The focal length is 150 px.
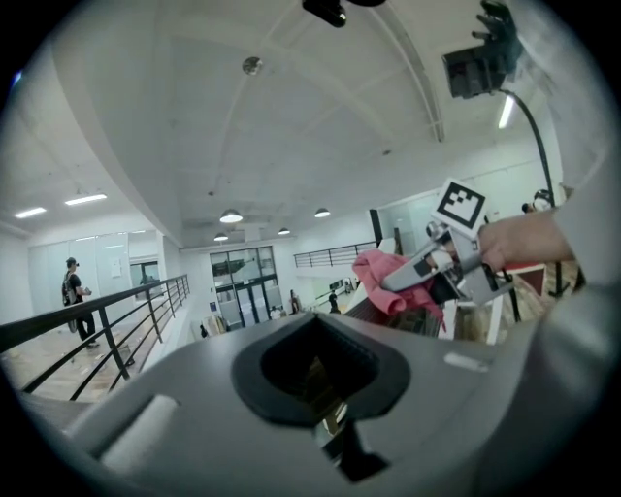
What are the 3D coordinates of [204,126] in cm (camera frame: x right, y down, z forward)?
(-191.6, -204.2, 185.9)

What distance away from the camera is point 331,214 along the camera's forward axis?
581.3cm

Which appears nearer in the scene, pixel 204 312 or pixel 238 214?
pixel 238 214

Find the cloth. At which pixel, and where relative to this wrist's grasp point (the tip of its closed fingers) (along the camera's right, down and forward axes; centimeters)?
[379,276], offset (10.5, 0.6, 11.3)

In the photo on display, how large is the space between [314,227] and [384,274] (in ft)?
23.155

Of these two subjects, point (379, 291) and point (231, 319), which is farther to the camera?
point (231, 319)

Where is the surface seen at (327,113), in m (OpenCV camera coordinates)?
(0.317, -2.456, 2.277)

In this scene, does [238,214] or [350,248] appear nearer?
[238,214]

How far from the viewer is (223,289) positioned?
6.061 metres

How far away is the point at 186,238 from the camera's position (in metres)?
5.151

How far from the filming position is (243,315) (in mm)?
6395

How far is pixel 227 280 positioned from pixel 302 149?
6.377 metres

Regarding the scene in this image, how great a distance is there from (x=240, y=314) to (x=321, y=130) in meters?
7.965

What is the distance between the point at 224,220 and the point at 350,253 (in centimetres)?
463.4

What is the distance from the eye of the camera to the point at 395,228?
14.170ft

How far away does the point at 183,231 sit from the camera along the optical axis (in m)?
5.099

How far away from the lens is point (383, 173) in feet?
13.450

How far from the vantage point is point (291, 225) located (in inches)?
312.65
